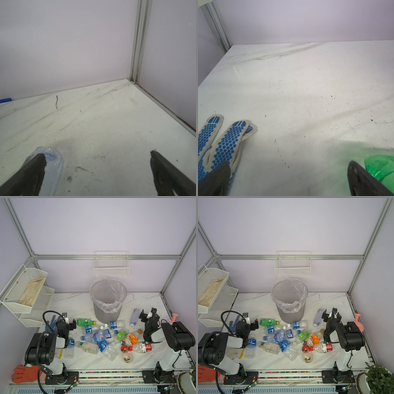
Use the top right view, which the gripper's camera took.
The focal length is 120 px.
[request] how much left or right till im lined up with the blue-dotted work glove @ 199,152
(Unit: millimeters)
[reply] left: 128 millimetres
